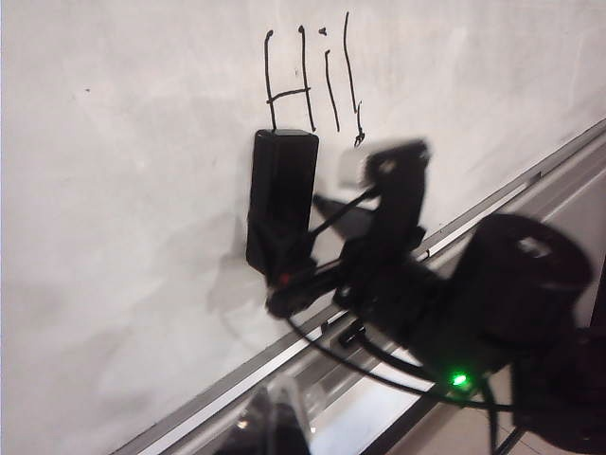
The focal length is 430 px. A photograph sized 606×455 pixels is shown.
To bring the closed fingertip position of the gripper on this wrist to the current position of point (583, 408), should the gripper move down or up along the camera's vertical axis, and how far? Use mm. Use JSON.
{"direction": "down", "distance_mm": 57}

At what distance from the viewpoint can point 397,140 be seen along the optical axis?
18.26 inches

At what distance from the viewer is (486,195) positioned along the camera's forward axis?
64.2cm

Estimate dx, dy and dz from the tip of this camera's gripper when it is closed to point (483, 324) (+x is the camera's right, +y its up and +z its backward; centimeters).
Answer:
(9.9, -1.2, -13.1)

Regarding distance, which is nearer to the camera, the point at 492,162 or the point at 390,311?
the point at 390,311

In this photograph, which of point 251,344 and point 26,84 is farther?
point 251,344

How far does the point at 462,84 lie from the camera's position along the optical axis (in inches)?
19.78

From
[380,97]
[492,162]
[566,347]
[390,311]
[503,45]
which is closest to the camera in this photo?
[566,347]

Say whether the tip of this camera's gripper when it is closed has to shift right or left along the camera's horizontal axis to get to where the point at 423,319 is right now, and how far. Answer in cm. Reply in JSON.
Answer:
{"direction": "right", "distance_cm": 8.0}

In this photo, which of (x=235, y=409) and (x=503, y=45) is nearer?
(x=235, y=409)

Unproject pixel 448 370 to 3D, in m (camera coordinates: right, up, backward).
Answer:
(0.079, -0.082, -0.249)

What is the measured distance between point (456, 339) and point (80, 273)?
0.25m

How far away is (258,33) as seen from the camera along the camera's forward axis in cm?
31.9

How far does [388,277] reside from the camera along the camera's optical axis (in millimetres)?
290

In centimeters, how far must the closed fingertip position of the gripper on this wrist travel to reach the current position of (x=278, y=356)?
38.7

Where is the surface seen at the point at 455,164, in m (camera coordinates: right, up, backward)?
(0.188, 0.083, -0.557)

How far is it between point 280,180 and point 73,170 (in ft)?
0.48

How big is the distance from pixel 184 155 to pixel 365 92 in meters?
0.19

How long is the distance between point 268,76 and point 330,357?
0.998 feet

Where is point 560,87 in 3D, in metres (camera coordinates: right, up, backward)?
(0.385, 0.218, -0.667)

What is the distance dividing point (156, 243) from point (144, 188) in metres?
0.04

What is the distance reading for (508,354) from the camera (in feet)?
0.74

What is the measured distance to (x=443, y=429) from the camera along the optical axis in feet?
4.82

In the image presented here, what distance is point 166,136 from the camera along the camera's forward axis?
302 millimetres

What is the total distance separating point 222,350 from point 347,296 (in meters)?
0.17

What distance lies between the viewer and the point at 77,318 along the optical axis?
1.018 feet

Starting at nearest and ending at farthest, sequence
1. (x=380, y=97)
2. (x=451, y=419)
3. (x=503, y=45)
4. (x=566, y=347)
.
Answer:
(x=566, y=347)
(x=380, y=97)
(x=503, y=45)
(x=451, y=419)
